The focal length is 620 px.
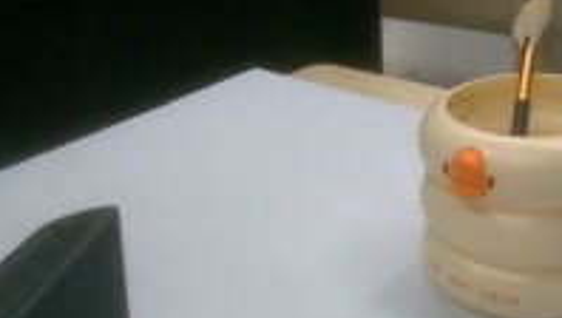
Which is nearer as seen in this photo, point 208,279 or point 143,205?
point 208,279

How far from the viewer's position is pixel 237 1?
141.4cm

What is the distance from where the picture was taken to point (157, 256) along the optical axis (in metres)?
0.40

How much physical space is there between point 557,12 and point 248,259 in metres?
1.56

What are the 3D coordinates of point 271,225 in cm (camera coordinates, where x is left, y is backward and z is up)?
(0.6, -41.2, -4.5)

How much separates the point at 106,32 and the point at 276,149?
2.444 ft

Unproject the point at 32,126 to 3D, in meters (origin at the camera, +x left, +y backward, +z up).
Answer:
(0.422, -1.071, 0.054)

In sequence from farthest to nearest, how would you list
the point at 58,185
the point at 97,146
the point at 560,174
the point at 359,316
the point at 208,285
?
the point at 97,146
the point at 58,185
the point at 208,285
the point at 359,316
the point at 560,174

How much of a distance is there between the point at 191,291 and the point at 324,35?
1.31 meters

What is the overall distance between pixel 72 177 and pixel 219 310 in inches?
9.14

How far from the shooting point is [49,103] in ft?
3.57

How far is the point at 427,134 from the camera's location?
296 mm

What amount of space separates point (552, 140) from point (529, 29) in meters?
0.09

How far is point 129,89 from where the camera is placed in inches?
48.04

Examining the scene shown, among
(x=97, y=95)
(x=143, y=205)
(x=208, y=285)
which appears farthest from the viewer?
(x=97, y=95)

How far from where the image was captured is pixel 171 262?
15.20 inches

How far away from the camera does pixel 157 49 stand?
1258mm

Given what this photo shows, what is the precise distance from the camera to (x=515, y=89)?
12.90 inches

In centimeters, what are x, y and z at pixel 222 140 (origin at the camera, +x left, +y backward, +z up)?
(5.0, -54.4, 1.5)

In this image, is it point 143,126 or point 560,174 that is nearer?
point 560,174

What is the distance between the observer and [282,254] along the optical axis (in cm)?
37.9

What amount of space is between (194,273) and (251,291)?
42 mm
